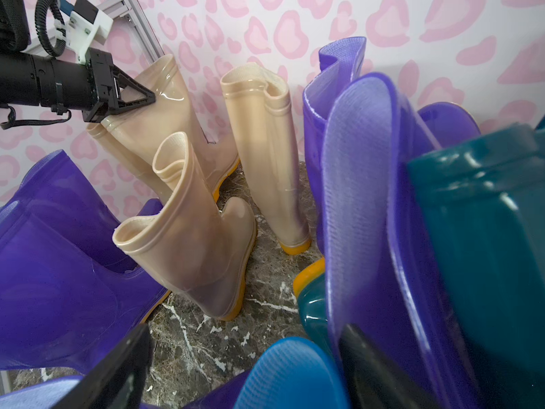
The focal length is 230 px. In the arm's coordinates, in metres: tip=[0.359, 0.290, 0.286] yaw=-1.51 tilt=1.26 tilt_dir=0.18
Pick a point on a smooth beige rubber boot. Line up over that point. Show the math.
Smooth beige rubber boot: at (255, 91)
Spot straight below the gripper: (323, 408)
Gap right in the picture ≈ 0.008 m (measured parallel to the ground, though from here the point appears left of the landing spot)
Gap up in the picture ≈ 0.283 m
Picture right, in the arm's axes = (cos(yaw), sin(yaw)) = (cos(-1.51), sin(-1.51)) = (0.061, -0.998)
Picture up, in the arm's axes = (-sin(yaw), cos(yaw)) = (0.998, 0.061)
Move = gap right × picture right + gap up × picture up = 0.008 × (0.061, -0.998) + 0.283 × (0.998, 0.061) = (0.283, 0.009) m
Target = tip + move = (0.359, 0.290) + (0.283, 0.009) = (0.642, 0.299) m
Length of the move = √(0.283² + 0.009²) = 0.283 m
Lined up to begin with (within 0.02 m)? 0.283 ≥ 0.02, so no
